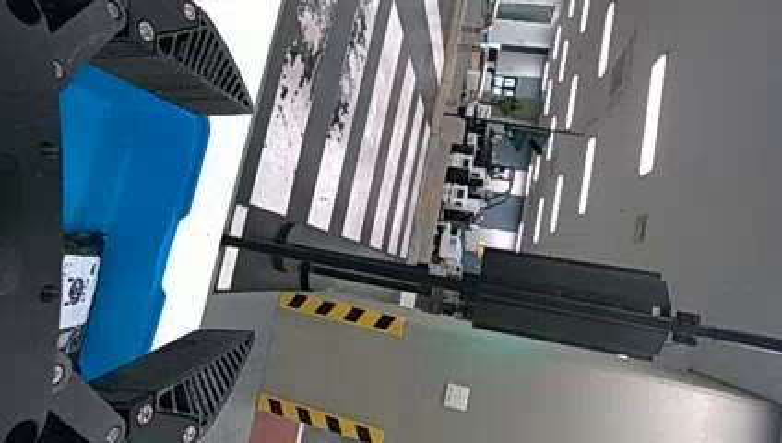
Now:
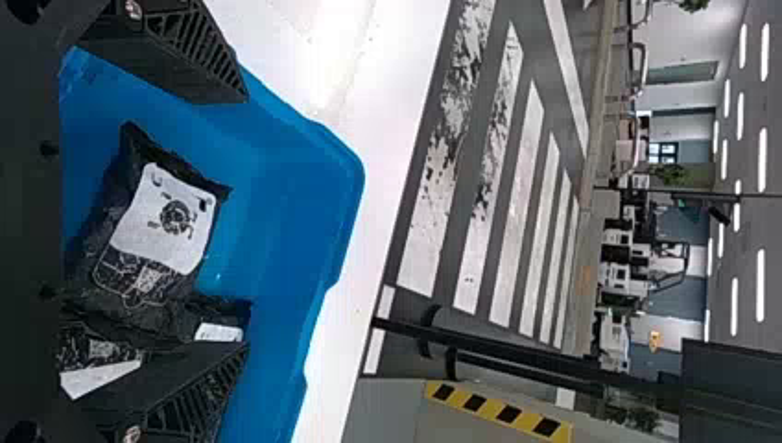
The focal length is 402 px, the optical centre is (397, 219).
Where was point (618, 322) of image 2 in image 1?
[455, 234]
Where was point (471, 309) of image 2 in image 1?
[325, 226]
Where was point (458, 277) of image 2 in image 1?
[312, 196]
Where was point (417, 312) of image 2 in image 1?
[271, 230]
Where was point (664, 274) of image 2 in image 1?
[494, 193]
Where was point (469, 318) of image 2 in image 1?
[322, 234]
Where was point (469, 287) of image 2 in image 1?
[323, 205]
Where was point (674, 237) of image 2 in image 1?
[504, 162]
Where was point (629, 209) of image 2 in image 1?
[473, 136]
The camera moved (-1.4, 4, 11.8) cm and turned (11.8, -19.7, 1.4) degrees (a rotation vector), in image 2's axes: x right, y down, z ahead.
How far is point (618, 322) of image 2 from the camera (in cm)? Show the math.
In image 1: (455, 234)
Lens distortion: small
Without the rotation = (455, 234) rotated by (-11.8, 19.7, -1.4) degrees = (617, 323)
Disparity in x = 617 − 618 = -1 px, too small to triangulate
Estimated depth ≈ 822.1 cm
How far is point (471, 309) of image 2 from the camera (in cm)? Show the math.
In image 1: (325, 226)
Lens distortion: small
Without the rotation = (325, 226) rotated by (-11.8, 19.7, -1.4) degrees = (466, 311)
Disparity in x = 466 − 471 = -5 px, too small to triangulate
Estimated depth ≈ 283.1 cm
